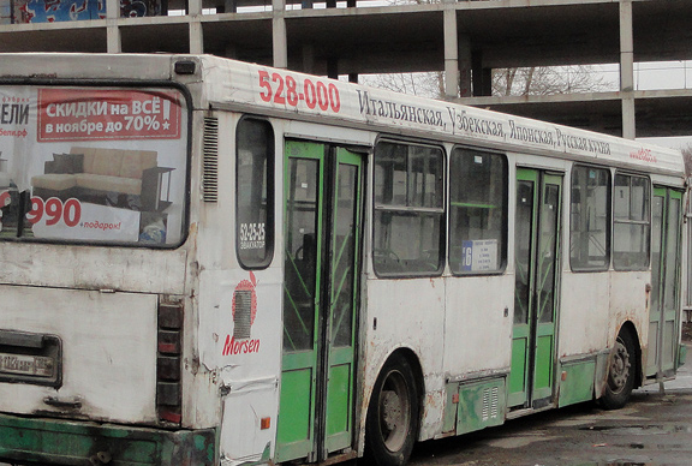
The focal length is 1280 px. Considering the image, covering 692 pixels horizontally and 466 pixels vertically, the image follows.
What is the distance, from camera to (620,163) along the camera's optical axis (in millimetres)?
13674

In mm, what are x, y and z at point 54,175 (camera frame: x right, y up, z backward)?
(-1729, 337, -7503)

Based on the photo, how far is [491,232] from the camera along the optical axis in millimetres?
10911

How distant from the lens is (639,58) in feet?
180

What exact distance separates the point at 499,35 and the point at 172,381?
1757 inches

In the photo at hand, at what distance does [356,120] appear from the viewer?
8.81 meters

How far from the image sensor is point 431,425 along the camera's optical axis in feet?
32.9

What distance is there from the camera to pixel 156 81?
7333mm

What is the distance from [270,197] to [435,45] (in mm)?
45052

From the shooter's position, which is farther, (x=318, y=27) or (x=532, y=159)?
(x=318, y=27)

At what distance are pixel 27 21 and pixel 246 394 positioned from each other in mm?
44589

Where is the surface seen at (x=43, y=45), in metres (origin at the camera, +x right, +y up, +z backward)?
(-11.93, 7.42, -49.66)

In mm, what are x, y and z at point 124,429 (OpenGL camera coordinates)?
(-1248, -1105, -7203)

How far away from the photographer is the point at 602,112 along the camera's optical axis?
49.1 metres

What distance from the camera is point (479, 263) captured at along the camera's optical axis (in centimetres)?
1075

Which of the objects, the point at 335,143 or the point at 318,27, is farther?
the point at 318,27

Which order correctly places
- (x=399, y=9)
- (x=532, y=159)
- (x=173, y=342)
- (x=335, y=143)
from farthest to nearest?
(x=399, y=9), (x=532, y=159), (x=335, y=143), (x=173, y=342)

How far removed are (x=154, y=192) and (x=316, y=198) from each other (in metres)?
1.44

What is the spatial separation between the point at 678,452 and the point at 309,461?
371 centimetres

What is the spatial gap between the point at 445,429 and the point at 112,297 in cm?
382

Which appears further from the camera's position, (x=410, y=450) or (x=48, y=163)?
(x=410, y=450)

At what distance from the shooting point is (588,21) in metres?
48.1

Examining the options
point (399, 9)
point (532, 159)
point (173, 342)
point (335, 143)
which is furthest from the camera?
point (399, 9)
